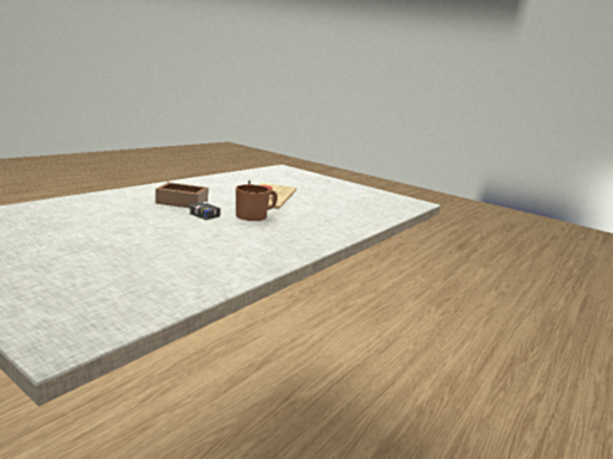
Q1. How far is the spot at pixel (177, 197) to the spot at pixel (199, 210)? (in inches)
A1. 4 inches

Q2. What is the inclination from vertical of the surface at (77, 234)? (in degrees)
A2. 90°

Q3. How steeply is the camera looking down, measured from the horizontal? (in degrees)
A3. 19°

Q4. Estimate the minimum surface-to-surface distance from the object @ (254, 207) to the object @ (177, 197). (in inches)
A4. 3 inches

